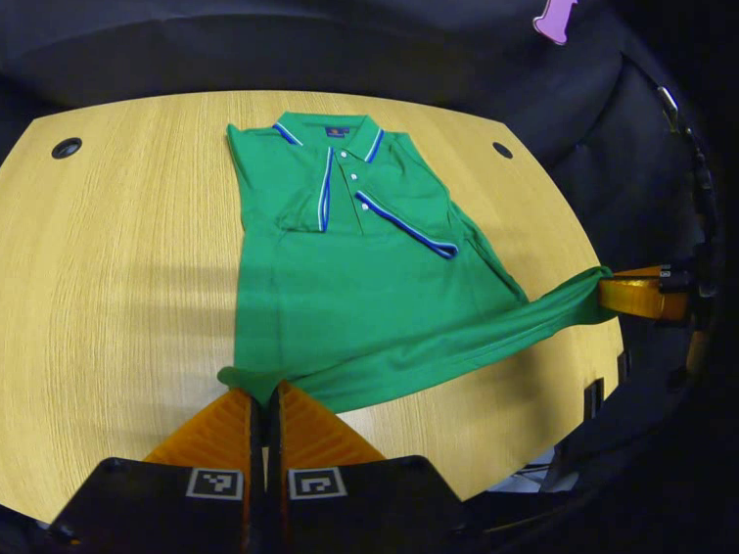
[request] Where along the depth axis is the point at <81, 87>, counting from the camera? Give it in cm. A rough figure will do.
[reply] Approximately 26 cm.
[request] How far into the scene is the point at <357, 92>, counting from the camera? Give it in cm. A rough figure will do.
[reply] Approximately 53 cm.
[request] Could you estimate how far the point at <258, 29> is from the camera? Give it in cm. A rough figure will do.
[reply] Approximately 33 cm.
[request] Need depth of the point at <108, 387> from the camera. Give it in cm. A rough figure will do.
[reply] Approximately 18 cm.
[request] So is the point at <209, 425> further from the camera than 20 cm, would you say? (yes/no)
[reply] No.
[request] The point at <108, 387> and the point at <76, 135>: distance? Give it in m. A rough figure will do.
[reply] Approximately 0.46 m.
